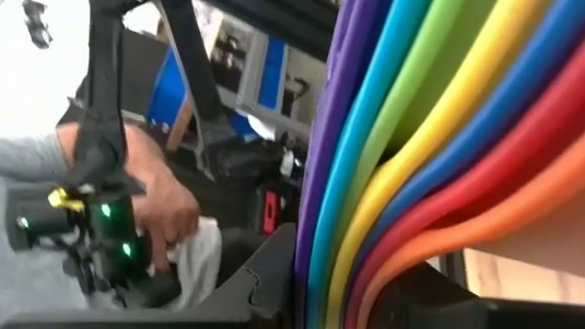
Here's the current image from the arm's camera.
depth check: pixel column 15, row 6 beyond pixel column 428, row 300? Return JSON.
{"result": true}

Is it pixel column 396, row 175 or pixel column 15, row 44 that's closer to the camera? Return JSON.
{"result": "pixel column 396, row 175"}

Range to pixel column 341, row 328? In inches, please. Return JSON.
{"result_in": 3.2}

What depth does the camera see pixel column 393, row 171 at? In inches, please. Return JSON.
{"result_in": 2.4}

